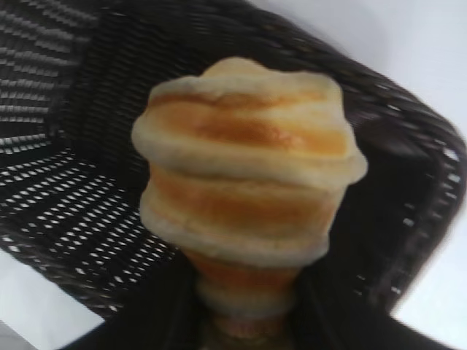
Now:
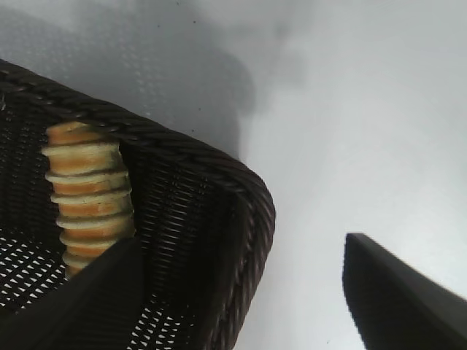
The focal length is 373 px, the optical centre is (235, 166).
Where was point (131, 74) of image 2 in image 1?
[308, 32]
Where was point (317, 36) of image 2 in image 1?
out of view
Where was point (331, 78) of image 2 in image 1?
out of view
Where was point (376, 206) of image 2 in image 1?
out of view
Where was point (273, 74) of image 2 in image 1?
out of view
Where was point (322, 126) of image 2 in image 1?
out of view
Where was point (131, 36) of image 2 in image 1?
out of view
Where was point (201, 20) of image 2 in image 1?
out of view
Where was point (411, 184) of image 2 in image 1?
out of view
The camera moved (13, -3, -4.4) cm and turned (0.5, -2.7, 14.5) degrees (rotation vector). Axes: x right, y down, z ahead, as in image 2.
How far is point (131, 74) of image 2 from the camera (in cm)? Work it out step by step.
Match in image 1: (308, 32)
Lens distortion: small
With the camera's turn undone = (308, 32) rotated by (-0.5, 2.7, -14.5) degrees = (290, 18)
Shift in x = 290 - 131 = 159 px
Pixels from centre = 290 - 235 = 55 px
Depth = (focal length * move right - pixels from centre * move ahead) / shift = (373 * 13 - 55 * (-4.4)) / 159 = (4849 - (-242)) / 159 = 5091 / 159 = 32.0 cm
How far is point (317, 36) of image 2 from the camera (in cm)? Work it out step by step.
Match in image 1: out of view, so can't triangulate
Estimated depth: about 30.0 cm
